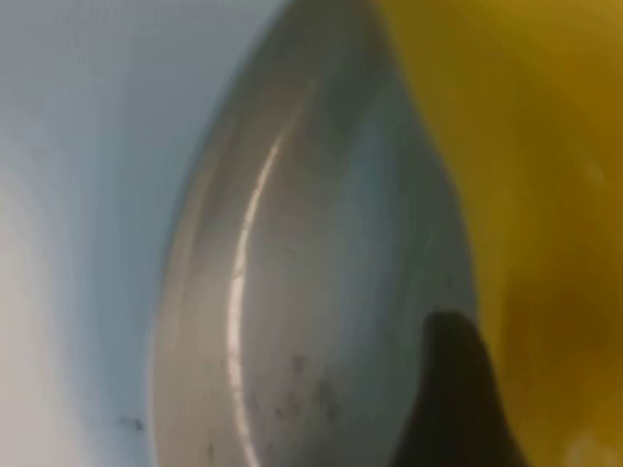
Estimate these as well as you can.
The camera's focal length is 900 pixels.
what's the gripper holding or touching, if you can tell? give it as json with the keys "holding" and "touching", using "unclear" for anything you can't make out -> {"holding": "unclear", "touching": "unclear"}
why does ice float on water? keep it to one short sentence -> ice is less dense than liquid water.
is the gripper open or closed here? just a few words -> can't tell from this view
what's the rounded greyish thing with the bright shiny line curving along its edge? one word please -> plate
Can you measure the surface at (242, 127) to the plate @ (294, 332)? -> 3.8 cm
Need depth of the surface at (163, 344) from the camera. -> 15.8 cm
